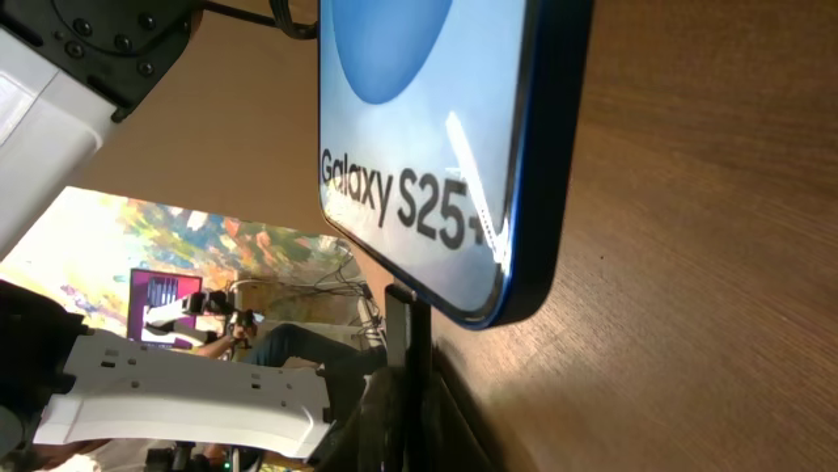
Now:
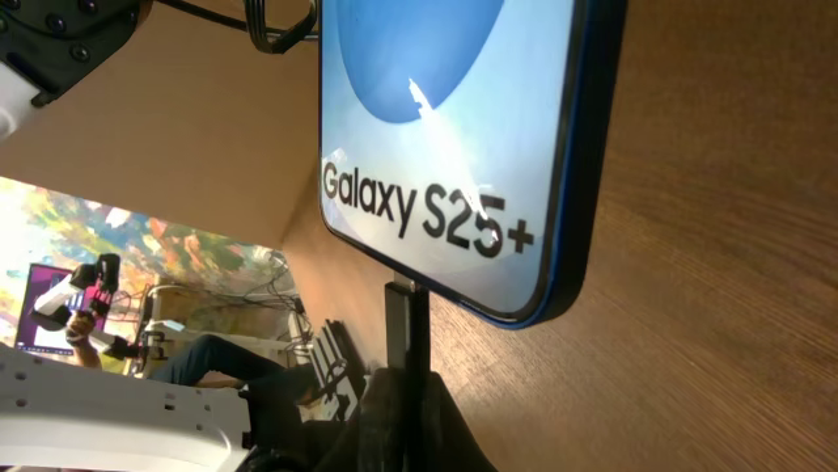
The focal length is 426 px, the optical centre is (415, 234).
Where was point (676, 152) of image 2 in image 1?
[752, 89]
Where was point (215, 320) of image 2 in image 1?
[291, 310]
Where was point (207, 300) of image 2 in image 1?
[282, 292]
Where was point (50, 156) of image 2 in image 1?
[134, 169]
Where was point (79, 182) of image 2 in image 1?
[162, 188]
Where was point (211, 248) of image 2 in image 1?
[281, 242]
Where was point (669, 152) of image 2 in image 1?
[744, 91]
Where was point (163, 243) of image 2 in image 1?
[237, 241]
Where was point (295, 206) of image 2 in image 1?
hidden
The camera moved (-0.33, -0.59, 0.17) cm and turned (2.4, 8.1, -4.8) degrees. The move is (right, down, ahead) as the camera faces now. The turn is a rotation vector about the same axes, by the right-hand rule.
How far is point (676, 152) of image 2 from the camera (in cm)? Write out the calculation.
Match in image 1: (752, 89)
Lens distortion: small
Corrected for the turn = (752, 89) rotated by (-2.4, -8.1, 4.8) degrees = (669, 144)
Parallax in y = 144 − 152 = -8 px, too small to triangulate
Estimated depth ≈ 30.1 cm
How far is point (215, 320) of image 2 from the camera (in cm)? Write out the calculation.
Match in image 1: (291, 310)
Lens distortion: small
Corrected for the turn = (291, 310) rotated by (-2.4, -8.1, 4.8) degrees = (214, 319)
Parallax in x = 214 − 215 = -1 px, too small to triangulate
Estimated depth ≈ 236.6 cm
